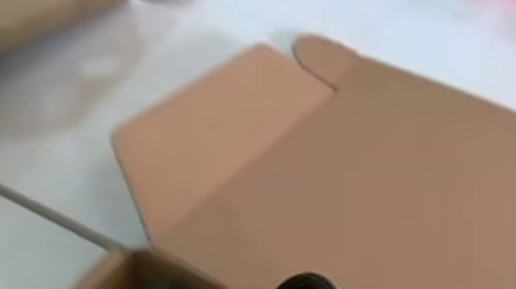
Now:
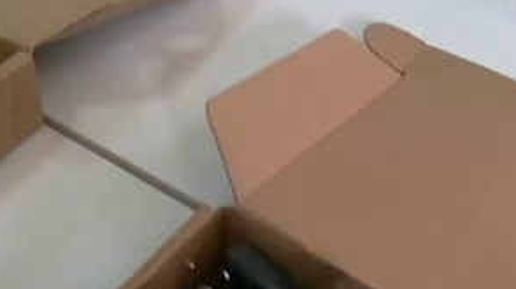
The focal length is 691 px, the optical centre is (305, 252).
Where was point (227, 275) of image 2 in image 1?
out of view
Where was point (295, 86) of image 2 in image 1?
[213, 109]
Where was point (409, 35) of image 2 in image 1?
[340, 47]
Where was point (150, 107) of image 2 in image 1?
[59, 140]
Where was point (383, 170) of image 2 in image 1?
[314, 196]
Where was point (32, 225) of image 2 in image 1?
out of view
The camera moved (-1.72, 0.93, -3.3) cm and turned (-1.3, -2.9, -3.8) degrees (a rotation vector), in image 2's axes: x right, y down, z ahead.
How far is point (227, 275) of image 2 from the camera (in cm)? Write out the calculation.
Same point in image 1: out of view, so can't triangulate
Depth ≈ 30.7 cm
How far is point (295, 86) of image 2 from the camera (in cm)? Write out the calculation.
Same point in image 1: (213, 109)
Lens distortion: small
With the camera's turn undone = (213, 109) rotated by (1.3, 2.9, 3.8) degrees = (258, 89)
Disparity in x = 258 - 295 = -37 px
Pixels from centre = 258 - 305 = -47 px
Depth = (focal length × move right - pixels from centre × move ahead) / disparity = (691 × (-1.72) - (-47) × (-3.3)) / (-37) = (-1188.52 - 155.1) / (-37) = -1343.62 / (-37) = 36.3 cm
